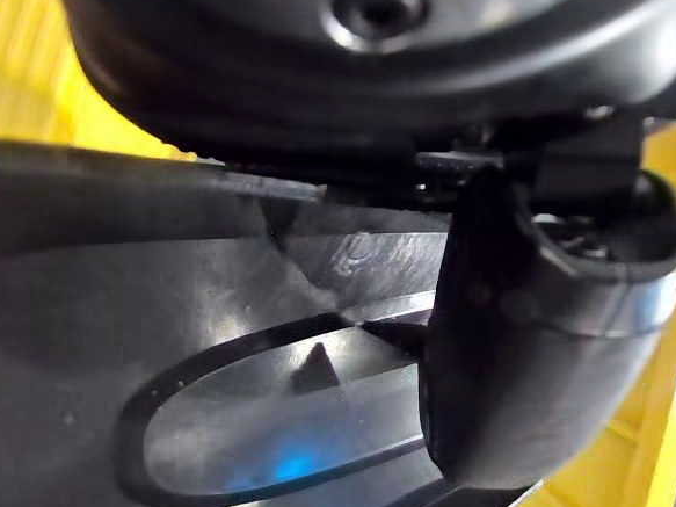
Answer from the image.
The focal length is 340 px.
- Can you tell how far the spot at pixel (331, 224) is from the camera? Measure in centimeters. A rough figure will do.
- 8 centimeters.
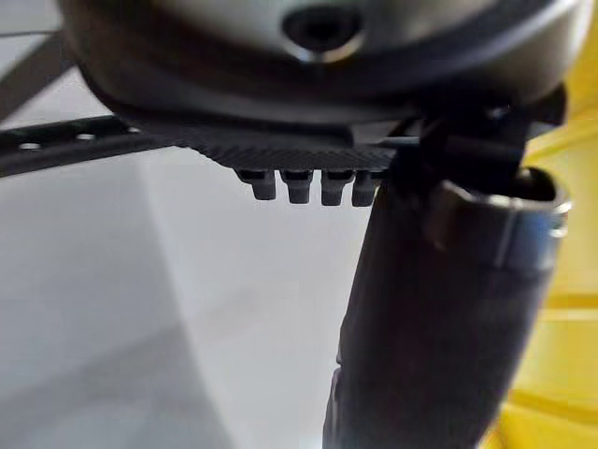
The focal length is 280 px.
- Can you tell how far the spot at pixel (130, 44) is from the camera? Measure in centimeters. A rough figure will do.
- 4 centimeters.
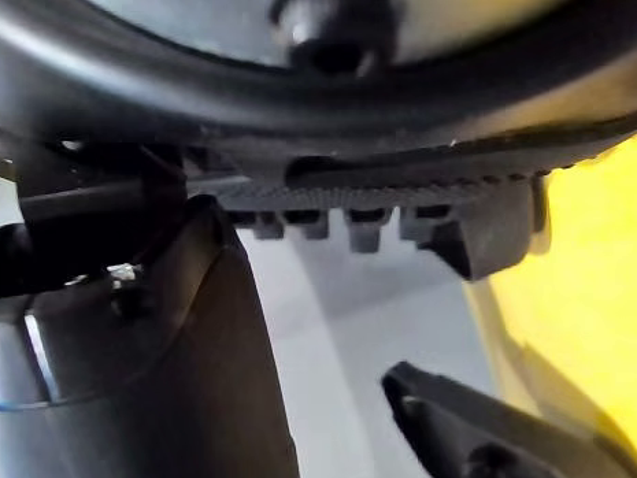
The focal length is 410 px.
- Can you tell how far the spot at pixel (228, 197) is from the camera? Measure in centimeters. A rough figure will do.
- 9 centimeters.
